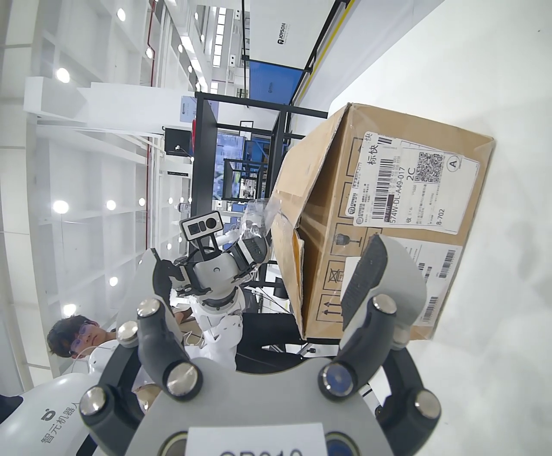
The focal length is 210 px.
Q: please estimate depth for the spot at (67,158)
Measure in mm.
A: 3380
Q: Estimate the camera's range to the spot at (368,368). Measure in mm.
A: 61
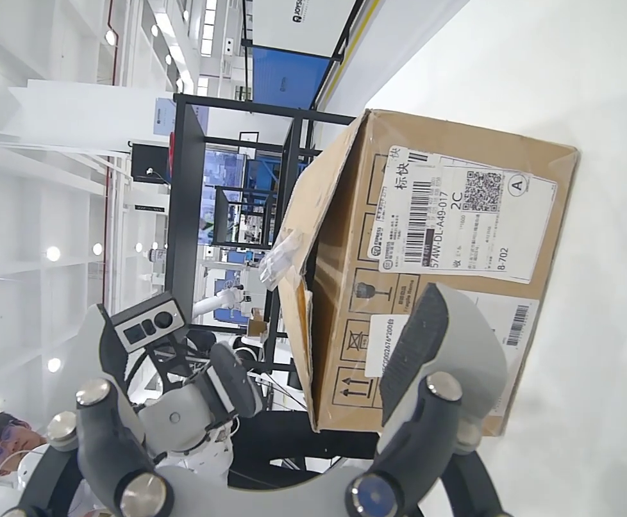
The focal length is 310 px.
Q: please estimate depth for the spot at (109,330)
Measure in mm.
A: 92
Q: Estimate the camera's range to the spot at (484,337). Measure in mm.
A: 82
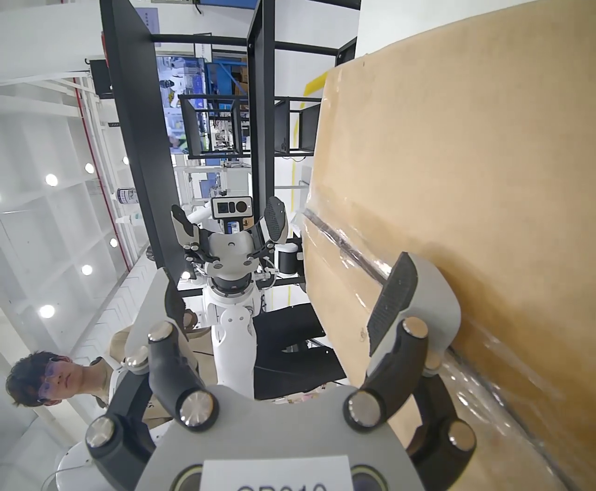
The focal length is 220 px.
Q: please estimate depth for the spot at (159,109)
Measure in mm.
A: 671
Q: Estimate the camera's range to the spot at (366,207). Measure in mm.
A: 140
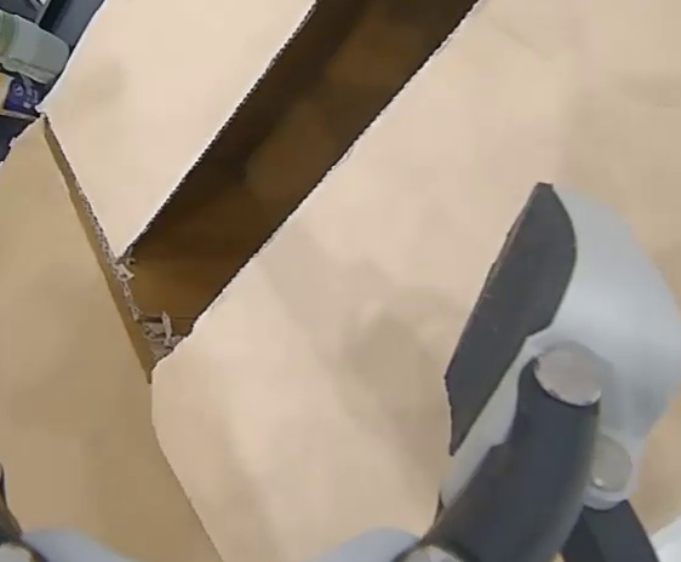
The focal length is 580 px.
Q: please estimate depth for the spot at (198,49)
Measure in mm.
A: 231
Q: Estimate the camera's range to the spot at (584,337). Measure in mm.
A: 85
